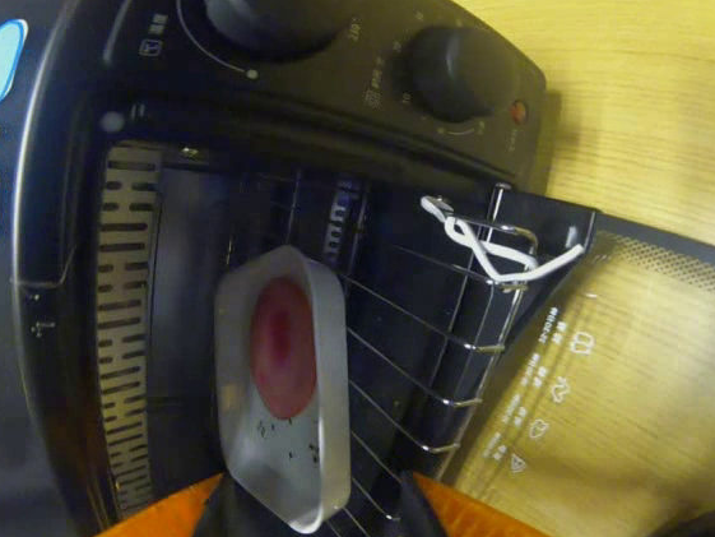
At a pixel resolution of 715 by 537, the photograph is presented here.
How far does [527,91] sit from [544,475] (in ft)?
0.559

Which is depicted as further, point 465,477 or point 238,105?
point 465,477

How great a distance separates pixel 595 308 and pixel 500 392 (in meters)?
0.058

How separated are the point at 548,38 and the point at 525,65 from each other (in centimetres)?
5.5

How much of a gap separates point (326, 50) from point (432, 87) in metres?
0.032

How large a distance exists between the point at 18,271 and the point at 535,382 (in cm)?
17.4

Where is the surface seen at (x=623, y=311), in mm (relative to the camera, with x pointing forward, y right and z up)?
(120, 93, -14)

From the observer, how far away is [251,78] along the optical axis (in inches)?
3.29

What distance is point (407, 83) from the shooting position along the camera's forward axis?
0.345 ft

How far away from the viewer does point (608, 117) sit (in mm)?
133

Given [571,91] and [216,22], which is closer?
[216,22]

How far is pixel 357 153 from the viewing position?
11.0 centimetres

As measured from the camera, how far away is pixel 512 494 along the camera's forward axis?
13.9 centimetres

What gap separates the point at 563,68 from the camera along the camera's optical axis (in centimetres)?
14.9

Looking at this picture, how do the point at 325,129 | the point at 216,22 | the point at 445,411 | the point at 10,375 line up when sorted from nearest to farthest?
the point at 216,22 < the point at 325,129 < the point at 445,411 < the point at 10,375

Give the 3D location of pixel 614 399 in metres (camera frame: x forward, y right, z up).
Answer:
(0.117, 0.093, -0.049)

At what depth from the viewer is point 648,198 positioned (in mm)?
119

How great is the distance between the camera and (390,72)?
0.101 meters

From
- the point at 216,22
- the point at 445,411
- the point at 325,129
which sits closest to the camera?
the point at 216,22

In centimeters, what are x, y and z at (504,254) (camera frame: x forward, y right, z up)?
(11.6, 4.3, 0.5)

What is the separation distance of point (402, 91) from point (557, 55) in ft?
0.372

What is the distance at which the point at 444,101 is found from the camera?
4.21 inches

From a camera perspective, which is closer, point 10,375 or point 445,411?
point 445,411
